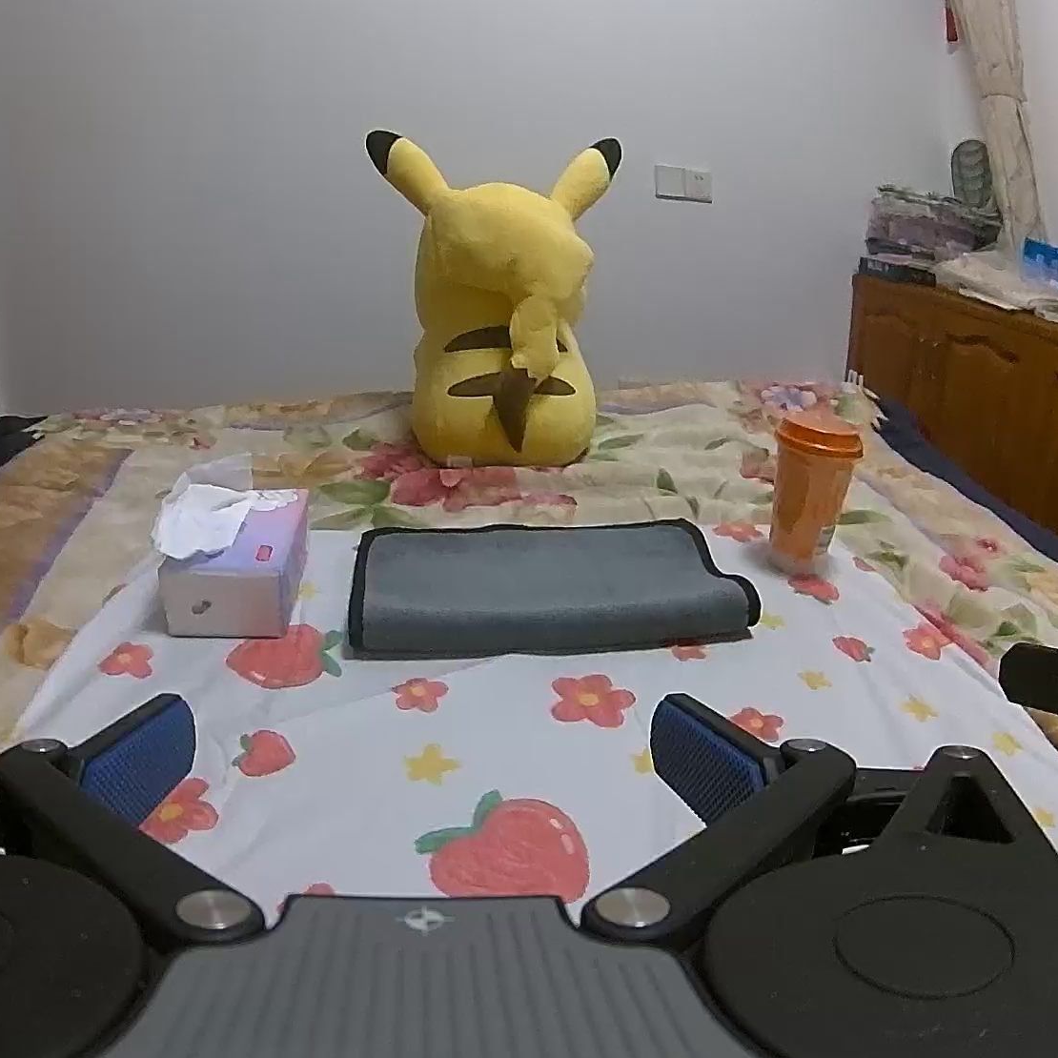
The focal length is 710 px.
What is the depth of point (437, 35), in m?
1.459
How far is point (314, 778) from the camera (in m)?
0.362
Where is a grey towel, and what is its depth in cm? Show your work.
Pixel: (541, 588)
Endpoints: (350, 595), (751, 583)
Size in pixels = √((751 - 350)² + (595 - 583)²) = 401 px
True size ≈ 29.7 cm
Distance from the camera = focal length × true size / size in pixels = 710 × 29.7 / 401 = 52.6 cm
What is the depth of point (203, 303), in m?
1.708
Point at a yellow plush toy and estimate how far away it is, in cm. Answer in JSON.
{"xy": [503, 326], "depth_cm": 81.3}
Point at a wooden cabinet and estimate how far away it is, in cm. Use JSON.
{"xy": [1013, 412], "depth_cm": 116.8}
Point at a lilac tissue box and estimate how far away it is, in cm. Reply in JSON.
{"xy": [236, 579], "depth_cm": 47.3}
